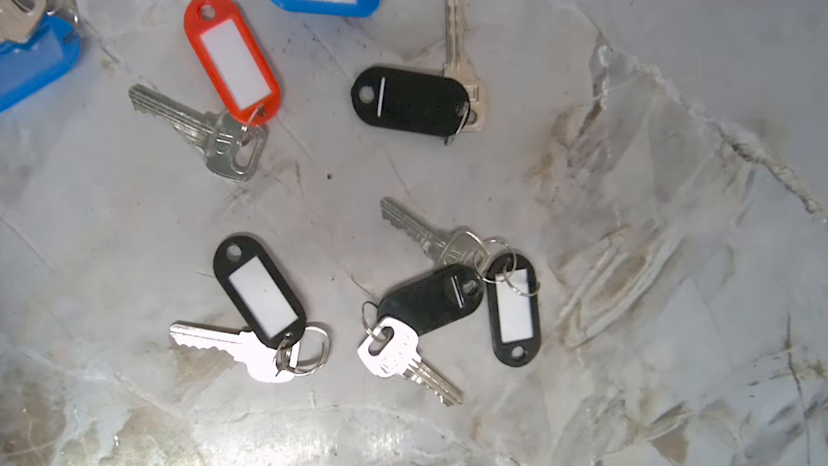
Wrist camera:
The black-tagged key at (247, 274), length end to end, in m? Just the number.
0.048

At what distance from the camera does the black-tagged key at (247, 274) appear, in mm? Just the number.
187

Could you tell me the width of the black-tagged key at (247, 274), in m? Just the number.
0.022

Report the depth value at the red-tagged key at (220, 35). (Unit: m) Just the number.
0.175

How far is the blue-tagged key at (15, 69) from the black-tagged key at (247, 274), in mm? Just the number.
107

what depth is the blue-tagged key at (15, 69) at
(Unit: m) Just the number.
0.167

